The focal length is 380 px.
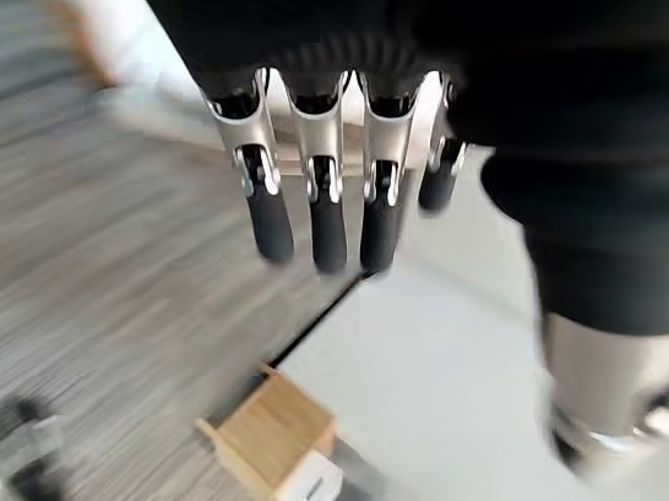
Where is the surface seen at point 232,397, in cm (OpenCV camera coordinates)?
(-40.3, 58.2, 151.6)

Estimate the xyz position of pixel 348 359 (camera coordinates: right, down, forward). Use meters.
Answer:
(0.057, 0.438, 1.519)

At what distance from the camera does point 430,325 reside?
1.574 metres

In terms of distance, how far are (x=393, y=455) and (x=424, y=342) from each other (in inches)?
17.11

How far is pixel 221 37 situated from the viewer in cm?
7.3

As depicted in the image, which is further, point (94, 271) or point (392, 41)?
point (94, 271)

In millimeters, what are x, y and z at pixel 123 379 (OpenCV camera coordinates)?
(-555, 340, 1024)

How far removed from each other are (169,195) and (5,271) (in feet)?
1.041

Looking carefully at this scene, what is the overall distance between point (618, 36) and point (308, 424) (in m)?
1.446

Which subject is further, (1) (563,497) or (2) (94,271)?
(1) (563,497)

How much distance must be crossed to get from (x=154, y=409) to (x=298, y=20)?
53.59 inches

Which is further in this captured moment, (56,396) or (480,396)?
(480,396)

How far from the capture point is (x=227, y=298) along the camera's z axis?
3.867 ft

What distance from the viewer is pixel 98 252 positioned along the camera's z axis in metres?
0.810

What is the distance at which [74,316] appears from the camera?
83.7 centimetres

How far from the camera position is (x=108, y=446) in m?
1.112

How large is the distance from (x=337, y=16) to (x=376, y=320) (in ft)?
5.192

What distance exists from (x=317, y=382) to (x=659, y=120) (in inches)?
60.02

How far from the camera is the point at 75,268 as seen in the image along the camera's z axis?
2.589 ft

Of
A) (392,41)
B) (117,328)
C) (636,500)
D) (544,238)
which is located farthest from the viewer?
(636,500)

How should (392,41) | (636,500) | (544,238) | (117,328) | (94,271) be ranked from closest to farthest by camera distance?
(392,41)
(544,238)
(94,271)
(117,328)
(636,500)

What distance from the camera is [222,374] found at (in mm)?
1373

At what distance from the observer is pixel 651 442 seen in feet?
0.399
